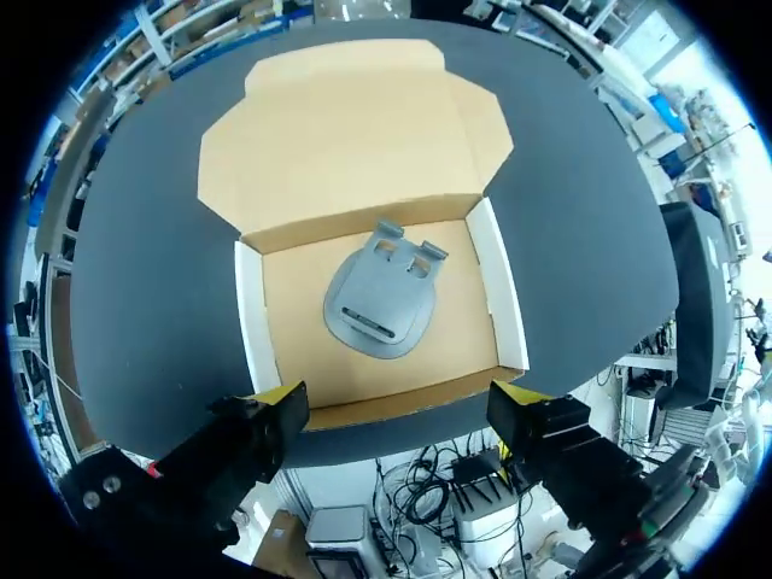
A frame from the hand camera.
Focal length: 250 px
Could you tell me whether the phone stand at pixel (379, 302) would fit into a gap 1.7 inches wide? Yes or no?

no

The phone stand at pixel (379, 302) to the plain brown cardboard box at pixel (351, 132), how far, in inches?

about 5.6 inches

